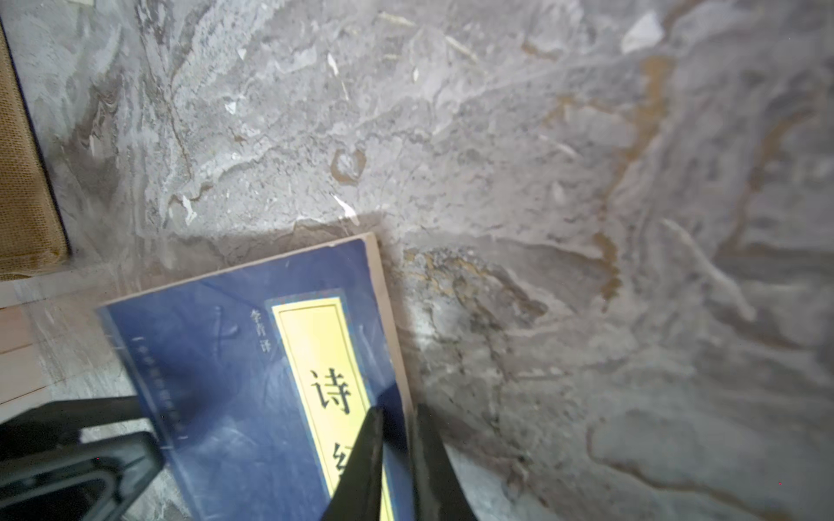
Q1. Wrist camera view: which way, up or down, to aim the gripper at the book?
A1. up

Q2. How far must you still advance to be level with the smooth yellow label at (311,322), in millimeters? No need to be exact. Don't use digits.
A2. fourteen millimetres

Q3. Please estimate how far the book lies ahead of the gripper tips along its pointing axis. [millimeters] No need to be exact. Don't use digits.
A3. nineteen millimetres

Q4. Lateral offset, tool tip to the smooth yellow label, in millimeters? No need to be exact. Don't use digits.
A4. left by thirty millimetres

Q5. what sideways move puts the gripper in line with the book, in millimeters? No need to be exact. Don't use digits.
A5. left by fifty-three millimetres

